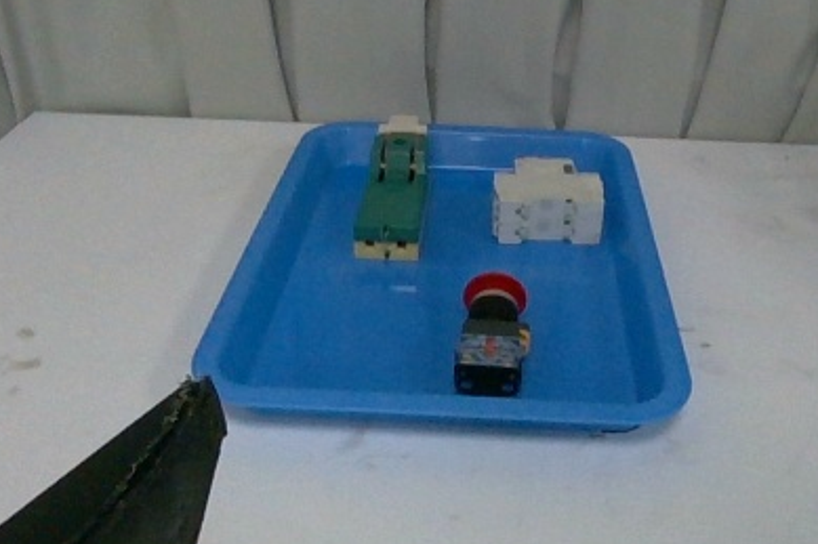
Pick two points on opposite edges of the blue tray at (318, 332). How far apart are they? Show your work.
Actual span ≈ 26.2 cm
Edge pixels: (238, 265), (664, 284)
Apparent span = sqrt((664 - 238)^2 + (284 - 265)^2) = 426 px
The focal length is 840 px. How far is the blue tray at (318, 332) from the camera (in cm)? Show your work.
Depth = focal length * actual span / apparent span = 840 * 26.2 / 426 = 51.7 cm
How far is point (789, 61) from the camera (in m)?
0.712
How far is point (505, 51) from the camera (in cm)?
69.6
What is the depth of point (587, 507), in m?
0.410
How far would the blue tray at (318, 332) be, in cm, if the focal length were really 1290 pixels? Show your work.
Depth = focal length * actual span / apparent span = 1290 * 26.2 / 426 = 79.3 cm
